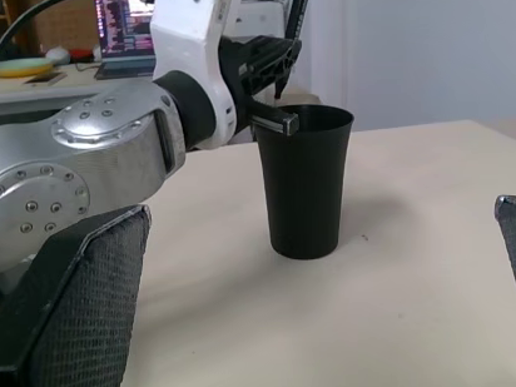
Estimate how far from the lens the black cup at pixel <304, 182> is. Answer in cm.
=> About 37.4cm from the camera.
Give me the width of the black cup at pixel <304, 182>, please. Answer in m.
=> Approximately 0.063m.
